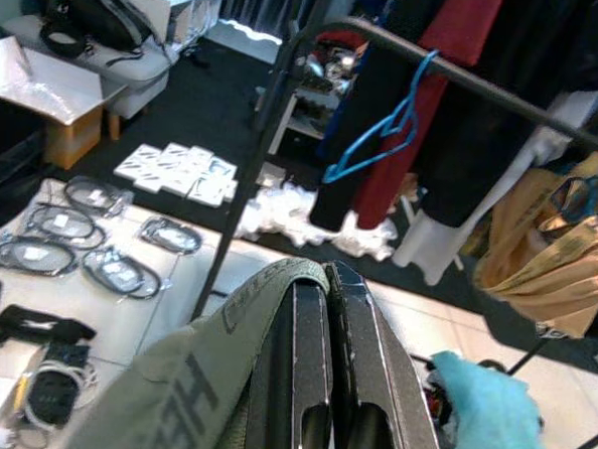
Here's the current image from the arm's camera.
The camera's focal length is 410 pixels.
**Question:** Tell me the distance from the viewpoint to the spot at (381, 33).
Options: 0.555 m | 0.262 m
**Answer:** 0.555 m

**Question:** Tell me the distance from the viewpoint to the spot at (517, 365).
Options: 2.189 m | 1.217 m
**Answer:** 1.217 m

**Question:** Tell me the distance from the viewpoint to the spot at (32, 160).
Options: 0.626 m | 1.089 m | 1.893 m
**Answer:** 1.089 m

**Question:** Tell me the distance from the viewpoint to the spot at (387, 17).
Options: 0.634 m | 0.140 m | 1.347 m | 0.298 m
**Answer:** 0.634 m

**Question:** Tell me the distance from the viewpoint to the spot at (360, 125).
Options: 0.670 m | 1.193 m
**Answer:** 0.670 m

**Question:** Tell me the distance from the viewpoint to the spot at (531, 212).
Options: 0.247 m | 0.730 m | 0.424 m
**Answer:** 0.730 m

